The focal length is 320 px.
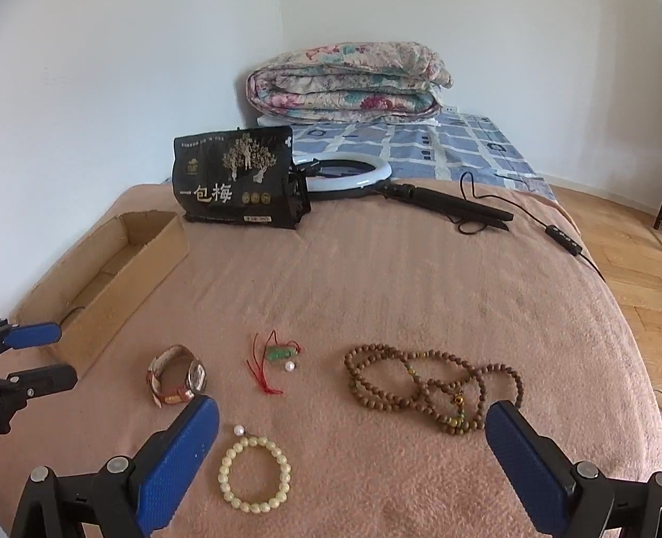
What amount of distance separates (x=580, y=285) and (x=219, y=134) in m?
0.563

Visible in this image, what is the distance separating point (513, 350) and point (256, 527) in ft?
0.887

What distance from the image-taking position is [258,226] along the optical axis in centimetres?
49.4

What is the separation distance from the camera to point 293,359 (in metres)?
0.284

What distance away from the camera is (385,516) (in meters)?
0.168

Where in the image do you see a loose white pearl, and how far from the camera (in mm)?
(240, 431), 227 mm

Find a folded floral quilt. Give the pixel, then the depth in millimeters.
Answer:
[347,83], 1038 millimeters

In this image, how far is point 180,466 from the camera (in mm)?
71

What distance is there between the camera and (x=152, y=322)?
0.339 metres

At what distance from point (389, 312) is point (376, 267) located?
0.257 ft

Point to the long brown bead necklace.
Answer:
[430,384]

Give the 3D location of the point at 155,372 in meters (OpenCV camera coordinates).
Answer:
(-0.169, 0.093, 0.263)

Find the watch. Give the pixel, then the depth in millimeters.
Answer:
[177, 375], 276 millimeters

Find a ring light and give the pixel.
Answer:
(348,174)

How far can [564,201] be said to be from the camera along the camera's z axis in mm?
1292

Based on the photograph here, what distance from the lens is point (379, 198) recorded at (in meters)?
0.541

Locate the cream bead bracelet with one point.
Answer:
[254,474]

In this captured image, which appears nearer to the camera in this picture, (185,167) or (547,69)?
(185,167)

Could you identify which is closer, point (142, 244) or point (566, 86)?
point (142, 244)

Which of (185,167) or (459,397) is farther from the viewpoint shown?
(185,167)

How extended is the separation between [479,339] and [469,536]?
0.603 ft

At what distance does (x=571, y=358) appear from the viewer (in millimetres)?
249

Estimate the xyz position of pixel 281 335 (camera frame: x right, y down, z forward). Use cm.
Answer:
(-4.9, 6.5, 31.0)
